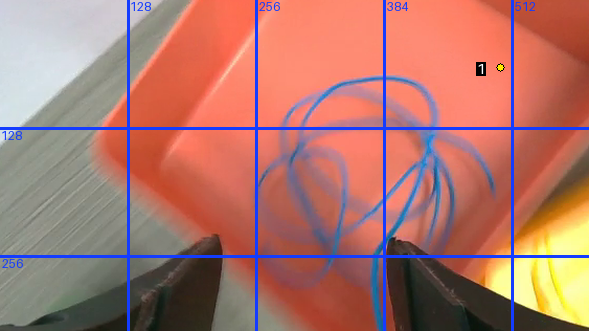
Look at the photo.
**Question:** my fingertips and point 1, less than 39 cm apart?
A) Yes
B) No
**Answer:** A

